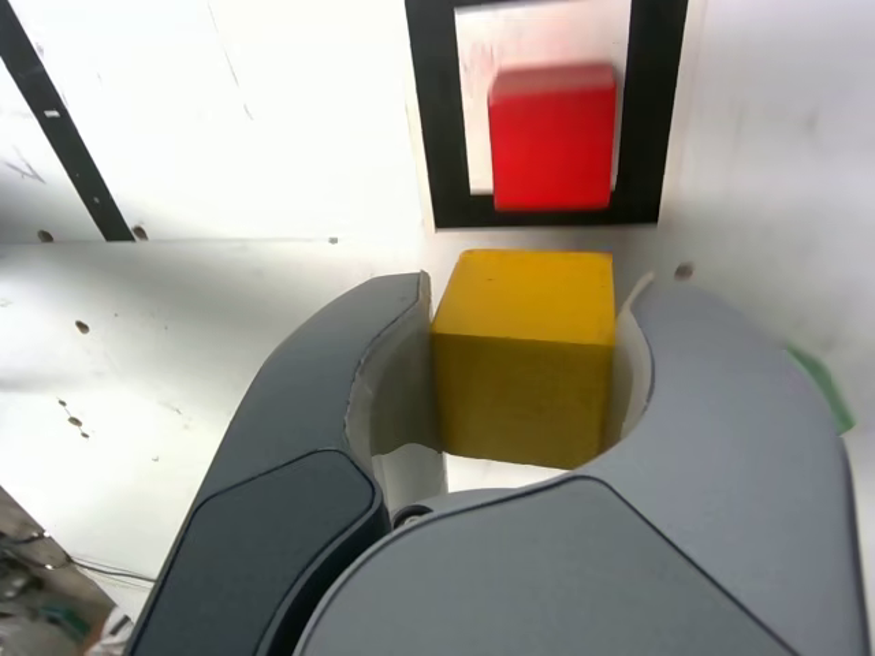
**depth from camera for the yellow cube @ x=542, y=365
Use metres. Number only.**
0.112

**closest to cam between the thin black tape strip @ x=22, y=58 and the red cube @ x=551, y=115?**
red cube

**Quick check: width of the red cube @ x=551, y=115, in metres? Number only.**
0.039

